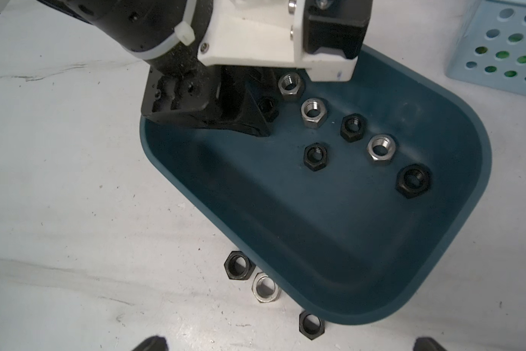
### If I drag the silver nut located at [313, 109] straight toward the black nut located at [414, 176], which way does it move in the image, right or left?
right

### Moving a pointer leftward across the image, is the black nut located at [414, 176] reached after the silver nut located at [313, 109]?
no

